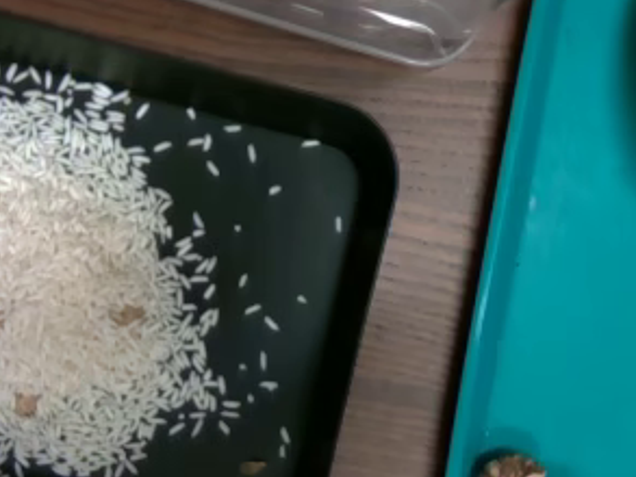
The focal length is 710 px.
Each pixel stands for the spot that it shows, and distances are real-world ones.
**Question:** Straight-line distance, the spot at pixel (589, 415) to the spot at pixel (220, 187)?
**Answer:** Roughly 17.4 cm

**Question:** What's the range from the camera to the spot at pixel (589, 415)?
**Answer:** Roughly 27.7 cm

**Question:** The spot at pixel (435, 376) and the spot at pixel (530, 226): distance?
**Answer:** Roughly 7.2 cm

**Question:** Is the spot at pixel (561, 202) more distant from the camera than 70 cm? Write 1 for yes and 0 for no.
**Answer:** 0

